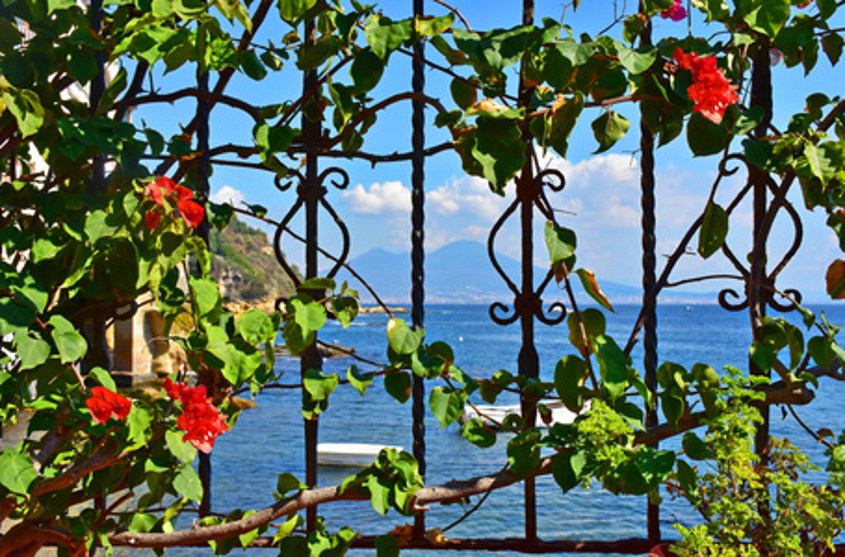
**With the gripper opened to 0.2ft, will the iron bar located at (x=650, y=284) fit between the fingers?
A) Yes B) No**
A)

